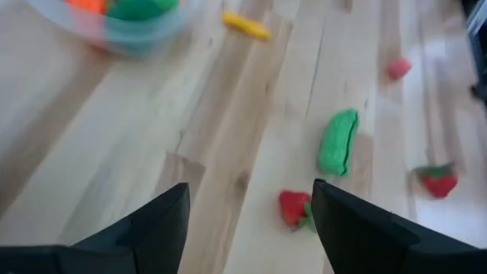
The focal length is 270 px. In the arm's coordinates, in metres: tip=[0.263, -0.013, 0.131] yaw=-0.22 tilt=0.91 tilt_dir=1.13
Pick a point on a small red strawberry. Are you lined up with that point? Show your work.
Small red strawberry: pixel (438, 177)
Spot straight below the gripper: (192, 249)
Offset right in the image ≈ 0.261 m
Offset up in the image ≈ 0.079 m
Image right, in the arm's axes = (cos(yaw), sin(yaw)) = (cos(-0.22), sin(-0.22)) = (0.976, -0.218)
Image up, in the arm's axes = (-sin(yaw), cos(yaw)) = (0.218, 0.976)
Move = offset right × image right + offset up × image up = 0.261 × (0.976, -0.218) + 0.079 × (0.218, 0.976) = (0.272, 0.020) m
Goal = tip + move = (0.263, -0.013) + (0.272, 0.020) = (0.535, 0.007) m
Distance to move = √(0.272² + 0.020²) = 0.273 m
Lined up (within 0.02 m)? 0.273 ≥ 0.02, so no
